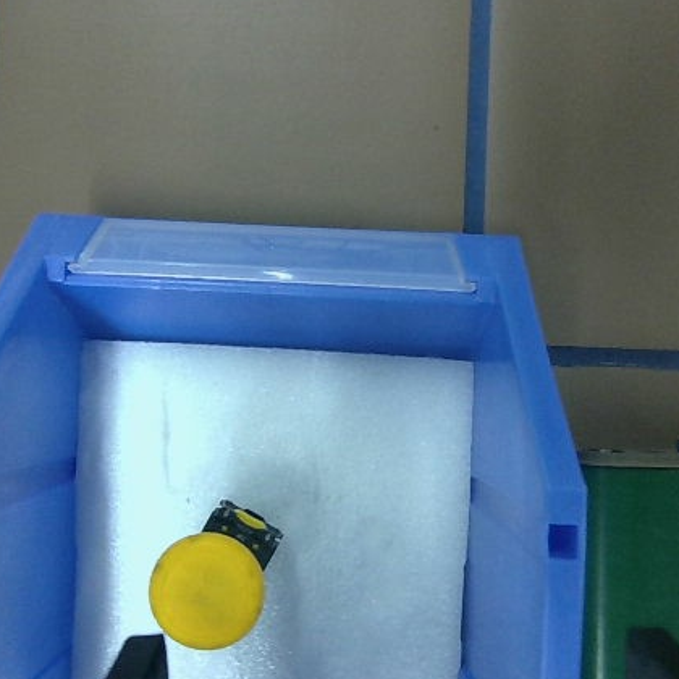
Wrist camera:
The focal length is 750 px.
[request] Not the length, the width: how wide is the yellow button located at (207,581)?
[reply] About 0.038 metres across.
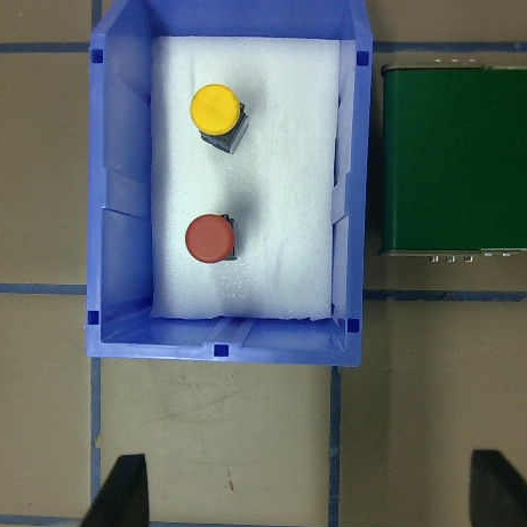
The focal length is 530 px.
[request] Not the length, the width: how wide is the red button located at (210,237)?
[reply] About 0.038 metres across.
